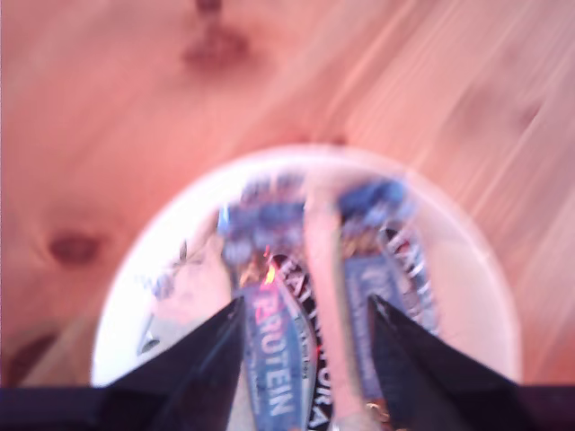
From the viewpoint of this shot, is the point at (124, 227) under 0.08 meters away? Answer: No.
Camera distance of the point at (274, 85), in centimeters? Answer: 22.1 centimeters.
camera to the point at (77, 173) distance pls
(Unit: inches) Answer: 7.8 inches.
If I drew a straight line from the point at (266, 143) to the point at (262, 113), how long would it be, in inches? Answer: 0.7 inches.
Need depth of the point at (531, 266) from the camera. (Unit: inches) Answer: 9.1 inches.
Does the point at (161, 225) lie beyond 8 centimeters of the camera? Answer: Yes.
